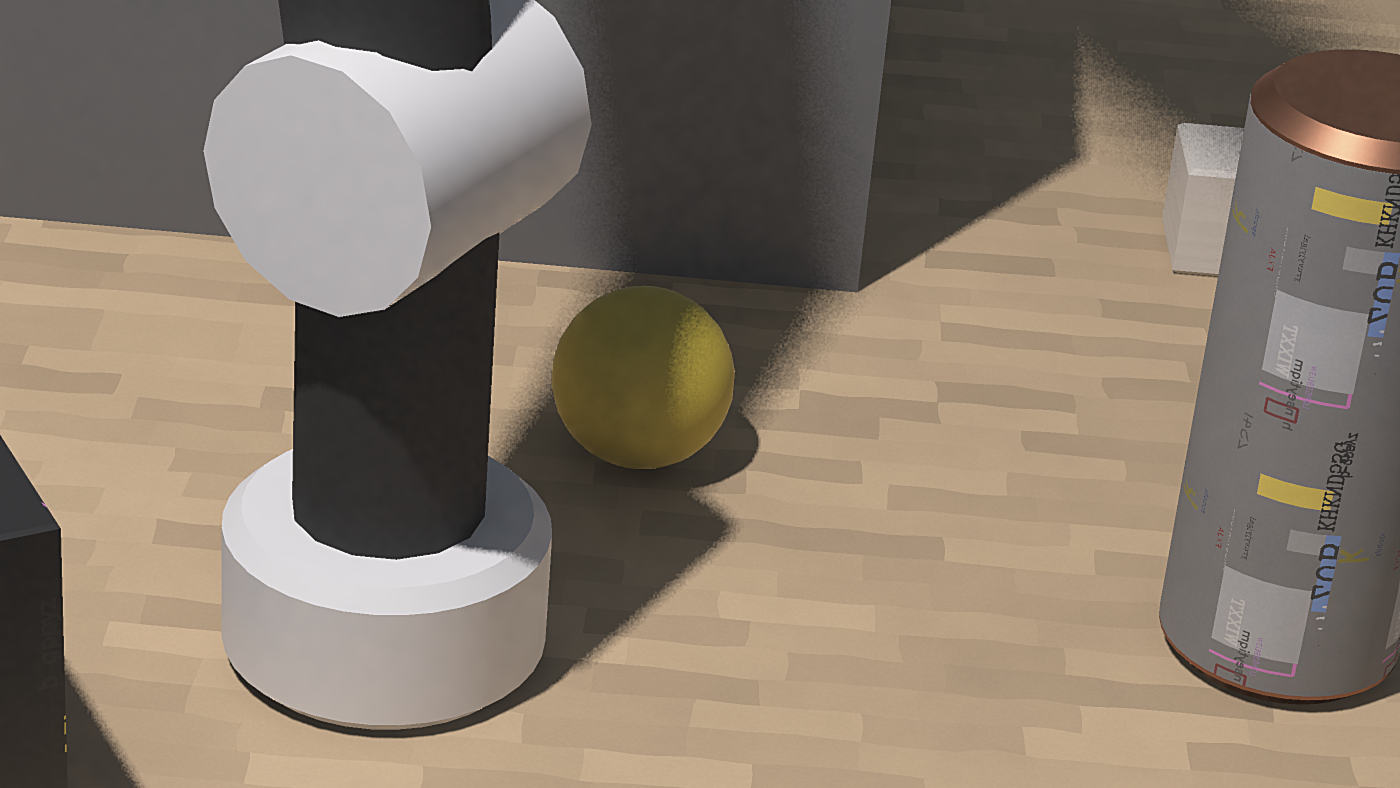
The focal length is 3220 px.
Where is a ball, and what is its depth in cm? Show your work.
Position in the image: (643, 377)
Edge pixels: (643, 286), (643, 468)
Size in the image = 468 - 286 = 182 px
Physical size: about 4.2 cm
Distance = focal length * physical size / size in the image = 3220 * 4.2 / 182 = 74.3 cm
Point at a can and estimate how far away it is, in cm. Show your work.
Position in the image: (1300, 400)
Edge pixels: (1279, 66), (1279, 702)
Size in the image = 702 - 66 = 636 px
Physical size: about 13.7 cm
Distance = focal length * physical size / size in the image = 3220 * 13.7 / 636 = 69.4 cm
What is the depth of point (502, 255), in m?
0.843
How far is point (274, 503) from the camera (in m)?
0.667
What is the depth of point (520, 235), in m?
0.840
